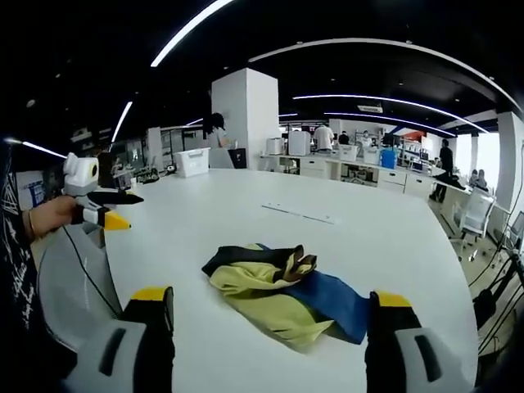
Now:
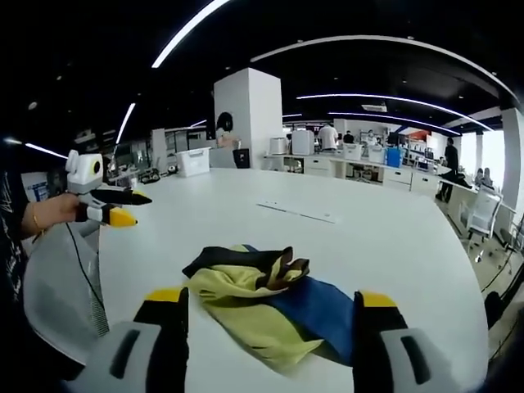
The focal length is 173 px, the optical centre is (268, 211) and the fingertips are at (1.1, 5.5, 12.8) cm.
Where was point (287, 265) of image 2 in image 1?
[298, 261]
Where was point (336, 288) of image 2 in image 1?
[340, 280]
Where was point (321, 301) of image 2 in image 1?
[329, 290]
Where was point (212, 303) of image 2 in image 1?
[234, 296]
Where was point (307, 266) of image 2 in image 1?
[315, 261]
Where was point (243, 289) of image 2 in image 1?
[263, 282]
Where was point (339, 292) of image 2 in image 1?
[342, 283]
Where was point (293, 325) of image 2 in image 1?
[307, 309]
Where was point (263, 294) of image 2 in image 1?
[281, 285]
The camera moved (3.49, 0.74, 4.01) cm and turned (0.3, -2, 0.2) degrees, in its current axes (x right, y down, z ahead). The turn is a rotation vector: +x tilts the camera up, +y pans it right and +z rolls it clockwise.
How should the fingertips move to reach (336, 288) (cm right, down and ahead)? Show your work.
In image 1: (340, 280)
Lens distortion: too large to triangulate
Depth by eye: about 23.1 cm
Right of the camera: about 10.3 cm
Down from the camera: about 11.8 cm
Offset = (right, down, depth) - fingertips = (10.3, 11.8, 23.1) - (1.1, 5.5, 12.8) = (9.2, 6.3, 10.3) cm
Between the fingers? no
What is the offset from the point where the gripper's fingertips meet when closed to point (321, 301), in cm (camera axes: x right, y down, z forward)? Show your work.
In image 1: (329, 290)
Lens distortion: too large to triangulate
Depth by eye: about 20.3 cm
Right of the camera: about 7.1 cm
Down from the camera: about 12.2 cm
Offset = (right, down, depth) - fingertips = (7.1, 12.2, 20.3) - (1.1, 5.5, 12.8) = (6.0, 6.7, 7.5) cm
Between the fingers? no
